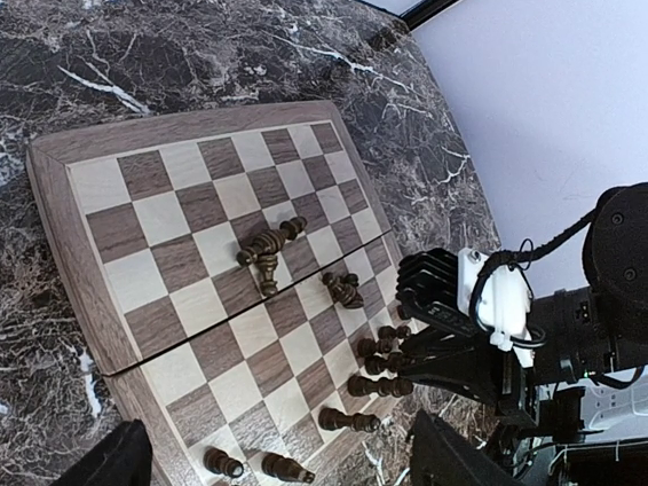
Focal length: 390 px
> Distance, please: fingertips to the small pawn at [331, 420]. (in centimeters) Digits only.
18.8
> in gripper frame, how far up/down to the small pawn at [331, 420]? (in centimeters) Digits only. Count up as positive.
-14.0
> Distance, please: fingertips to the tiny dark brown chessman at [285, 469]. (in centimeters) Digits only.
15.0
